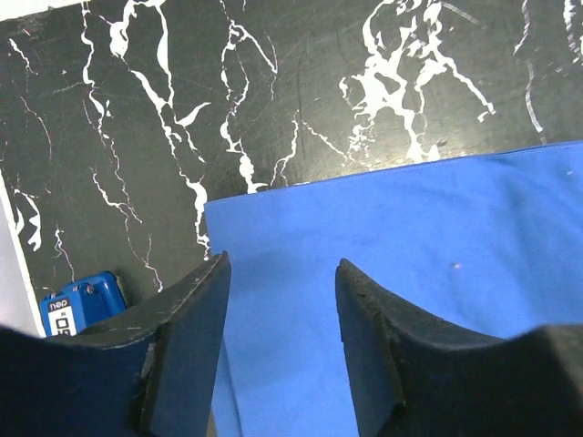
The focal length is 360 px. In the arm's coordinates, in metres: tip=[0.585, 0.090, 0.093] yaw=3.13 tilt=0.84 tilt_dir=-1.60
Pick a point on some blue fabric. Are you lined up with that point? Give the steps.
Blue fabric: at (475, 238)
Spot straight below the gripper: (280, 247)
Offset right in the image ≈ 0.121 m
Offset up in the image ≈ 0.005 m
Image right, in the arm's axes = (cos(yaw), sin(yaw)) = (cos(3.13), sin(3.13)) = (-1.000, 0.012)
Image up, in the arm's axes = (-sin(yaw), cos(yaw)) = (-0.012, -1.000)
Move = offset right * image right + offset up * image up = 0.121 * (-1.000, 0.012) + 0.005 * (-0.012, -1.000) = (-0.121, -0.004) m
New position = tip + move = (0.585, 0.090) + (-0.121, -0.004) = (0.464, 0.086) m
Length of the move = sqrt((-0.121)^2 + (-0.004)^2) = 0.121 m
Lined up (within 0.02 m)? 0.121 >= 0.02, so no
